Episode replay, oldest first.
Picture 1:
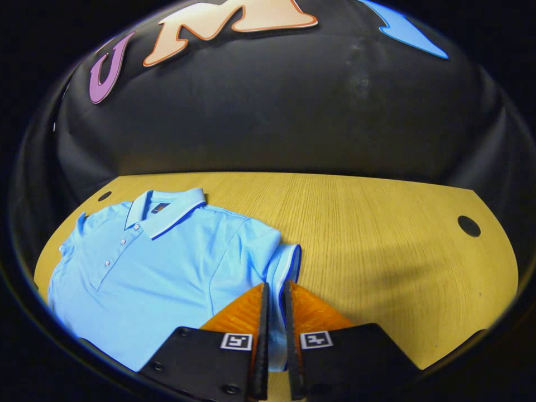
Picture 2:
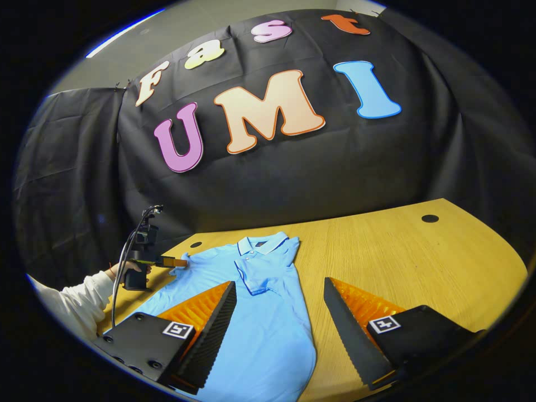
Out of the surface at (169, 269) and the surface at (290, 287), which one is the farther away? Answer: the surface at (169, 269)
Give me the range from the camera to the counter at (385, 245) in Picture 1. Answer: 0.169 m
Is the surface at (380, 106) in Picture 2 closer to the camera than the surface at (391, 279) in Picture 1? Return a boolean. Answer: false
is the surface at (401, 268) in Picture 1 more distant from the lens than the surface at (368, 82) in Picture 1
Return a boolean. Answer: false
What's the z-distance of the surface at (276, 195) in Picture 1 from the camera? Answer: 0.282 m
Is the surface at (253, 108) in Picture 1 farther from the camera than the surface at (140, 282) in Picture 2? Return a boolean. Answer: false
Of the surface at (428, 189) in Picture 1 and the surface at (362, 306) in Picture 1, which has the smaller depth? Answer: the surface at (362, 306) in Picture 1
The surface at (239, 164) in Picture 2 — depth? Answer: 0.627 m
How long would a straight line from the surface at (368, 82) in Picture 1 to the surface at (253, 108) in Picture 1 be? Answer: 0.204 m
